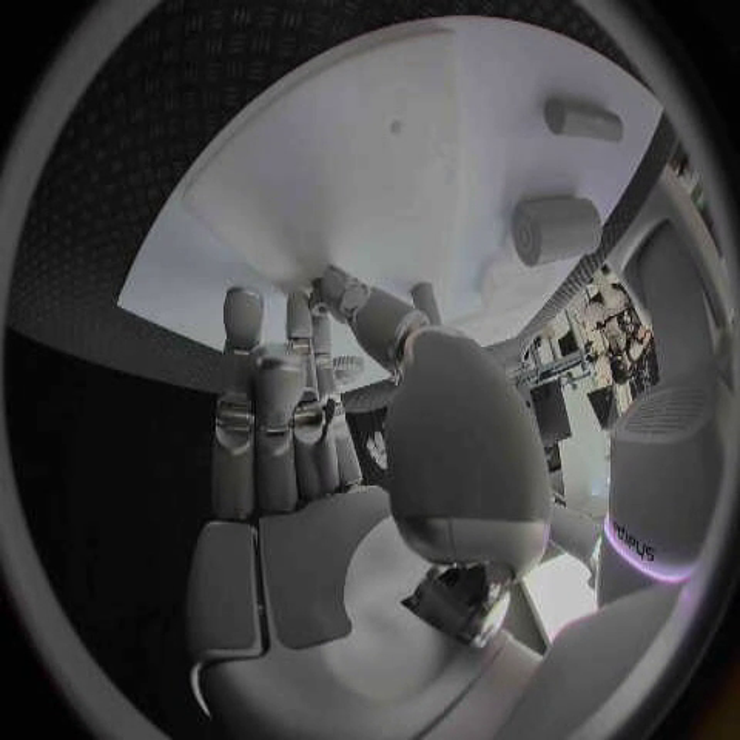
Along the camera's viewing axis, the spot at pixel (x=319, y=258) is 10.4 centimetres out.
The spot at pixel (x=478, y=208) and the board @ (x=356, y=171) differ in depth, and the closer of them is the board @ (x=356, y=171).
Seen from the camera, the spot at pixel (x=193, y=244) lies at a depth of 8.1 centimetres.
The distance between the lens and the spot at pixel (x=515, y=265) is 14.0 centimetres.
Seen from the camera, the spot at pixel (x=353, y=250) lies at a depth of 10.5 centimetres.
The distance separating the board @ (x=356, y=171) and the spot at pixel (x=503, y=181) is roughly 8.3 centimetres.
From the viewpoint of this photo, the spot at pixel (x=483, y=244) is 12.6 centimetres away.
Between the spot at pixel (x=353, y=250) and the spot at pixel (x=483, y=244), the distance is 9.7 centimetres.
